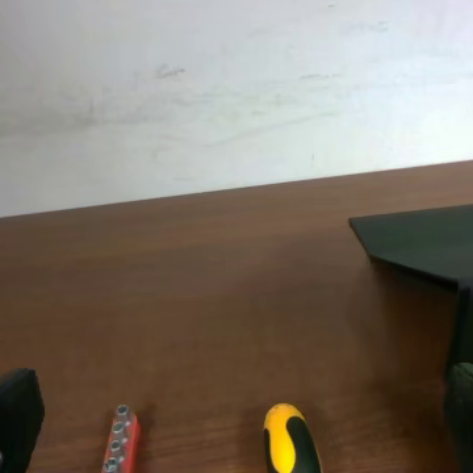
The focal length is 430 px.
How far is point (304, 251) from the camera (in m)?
0.470
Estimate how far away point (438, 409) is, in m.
0.283
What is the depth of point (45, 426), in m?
0.300
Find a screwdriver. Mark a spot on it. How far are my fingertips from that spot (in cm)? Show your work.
Where the fingertips would meet: pixel (241, 388), depth ≈ 9.5 cm
Screwdriver: pixel (287, 418), depth ≈ 25.3 cm
Forward = object depth − fingertip depth = 25.3 − 9.5 = 15.8 cm
Right of the fingertips ≈ 2.5 cm
Down from the fingertips ≈ 7.4 cm
Distance = √(forward² + right² + down²) = √(15.8² + 2.5² + 7.4²) = 17.6 cm
